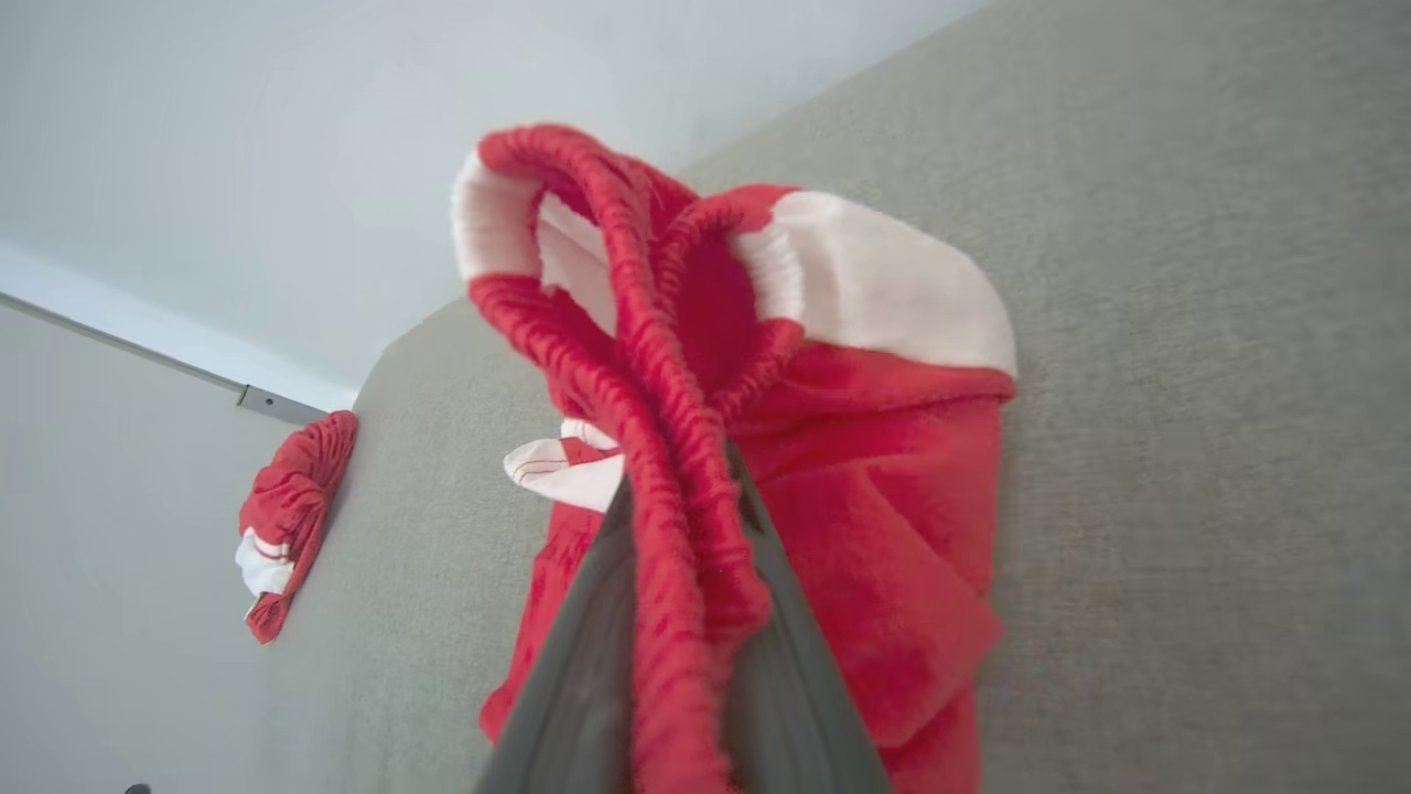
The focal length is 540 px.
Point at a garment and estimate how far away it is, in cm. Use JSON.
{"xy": [295, 483], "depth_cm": 46.6}
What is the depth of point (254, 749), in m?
0.475
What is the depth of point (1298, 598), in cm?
11.2
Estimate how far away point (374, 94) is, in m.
0.499
